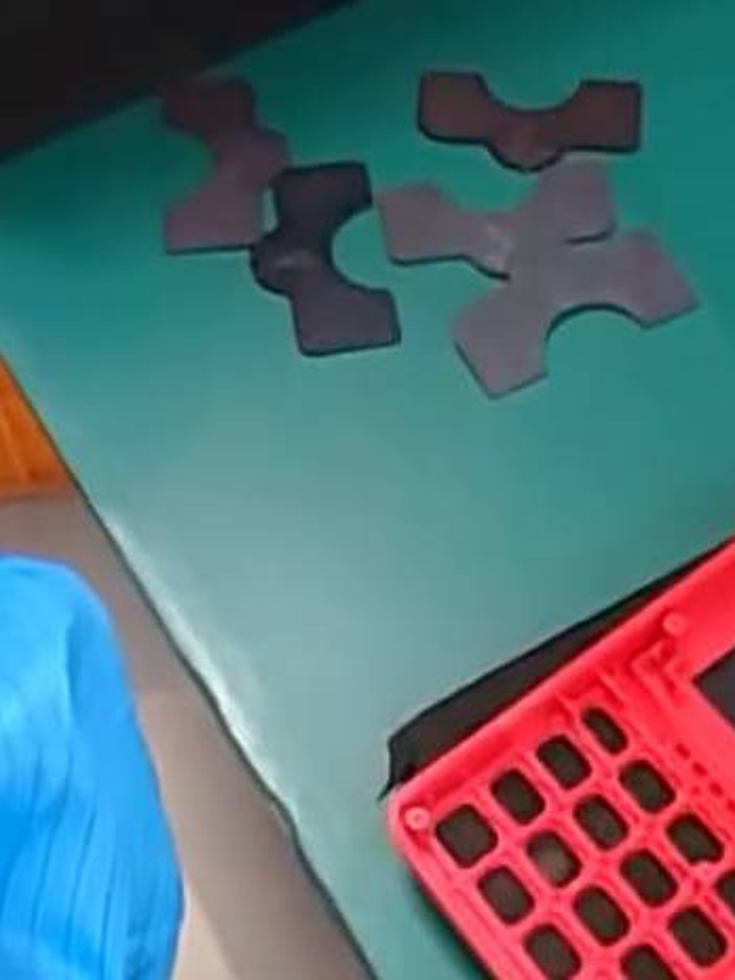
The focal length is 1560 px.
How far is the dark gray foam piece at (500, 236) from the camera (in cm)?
37.8
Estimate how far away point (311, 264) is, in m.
0.37
